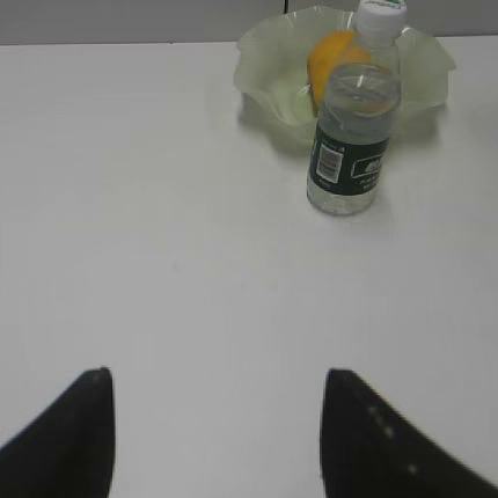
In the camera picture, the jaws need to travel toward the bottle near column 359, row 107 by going up.
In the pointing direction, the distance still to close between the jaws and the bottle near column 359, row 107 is thirty-two centimetres.
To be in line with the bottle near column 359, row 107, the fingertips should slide eleven centimetres to the right.
